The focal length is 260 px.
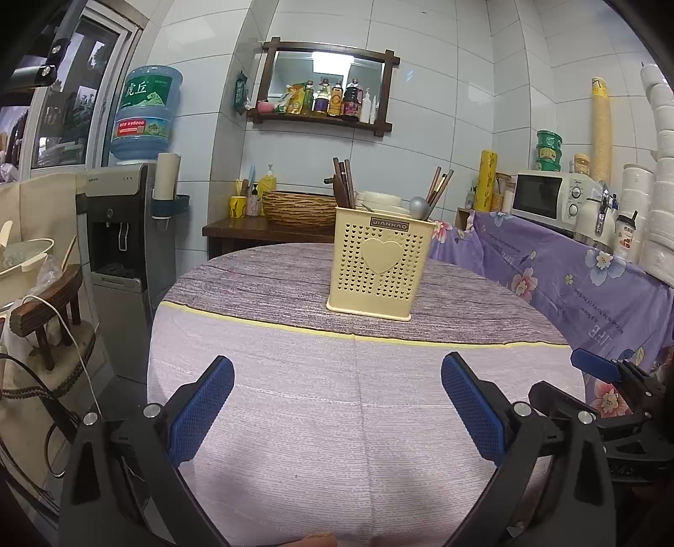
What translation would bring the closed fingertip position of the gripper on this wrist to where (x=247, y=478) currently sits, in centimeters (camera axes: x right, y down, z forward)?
(-6.2, 10.0, 0.2)

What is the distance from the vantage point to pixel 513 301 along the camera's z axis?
20.39 inches

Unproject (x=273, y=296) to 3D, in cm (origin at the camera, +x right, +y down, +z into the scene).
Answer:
(-10.4, 2.3, 40.9)

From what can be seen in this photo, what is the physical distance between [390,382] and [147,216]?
36.07 inches

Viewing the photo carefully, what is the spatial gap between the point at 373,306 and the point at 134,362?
3.612 feet

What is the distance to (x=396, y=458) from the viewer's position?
0.164m

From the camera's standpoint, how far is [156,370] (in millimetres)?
208

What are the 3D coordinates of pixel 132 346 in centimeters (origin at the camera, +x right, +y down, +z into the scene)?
(-86.6, 27.1, 81.3)

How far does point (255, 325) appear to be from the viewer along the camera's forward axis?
32.5cm

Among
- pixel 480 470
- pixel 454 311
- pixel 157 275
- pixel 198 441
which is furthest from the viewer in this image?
pixel 157 275

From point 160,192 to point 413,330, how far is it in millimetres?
880

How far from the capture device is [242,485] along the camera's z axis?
0.125 meters

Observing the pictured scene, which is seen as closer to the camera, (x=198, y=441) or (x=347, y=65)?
(x=198, y=441)

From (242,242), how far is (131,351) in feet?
2.311

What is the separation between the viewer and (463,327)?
0.385m

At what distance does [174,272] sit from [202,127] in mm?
647

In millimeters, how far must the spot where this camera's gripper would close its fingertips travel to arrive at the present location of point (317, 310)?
259

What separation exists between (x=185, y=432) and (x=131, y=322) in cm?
105.2

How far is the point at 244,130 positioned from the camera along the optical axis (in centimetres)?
116.3

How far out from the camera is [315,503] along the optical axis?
0.123 metres

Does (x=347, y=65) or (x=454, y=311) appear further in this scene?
(x=347, y=65)

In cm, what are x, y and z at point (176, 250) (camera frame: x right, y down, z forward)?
(-71.6, -14.2, 98.7)

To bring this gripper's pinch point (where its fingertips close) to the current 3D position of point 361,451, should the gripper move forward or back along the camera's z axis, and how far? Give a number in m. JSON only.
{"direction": "forward", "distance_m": 0.039}

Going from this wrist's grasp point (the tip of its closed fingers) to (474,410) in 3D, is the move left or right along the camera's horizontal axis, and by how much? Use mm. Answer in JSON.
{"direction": "right", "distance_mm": 50}

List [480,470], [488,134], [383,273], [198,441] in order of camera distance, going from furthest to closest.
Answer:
[488,134] > [383,273] > [480,470] > [198,441]

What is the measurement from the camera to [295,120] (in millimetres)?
1163

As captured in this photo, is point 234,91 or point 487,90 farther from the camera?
point 487,90
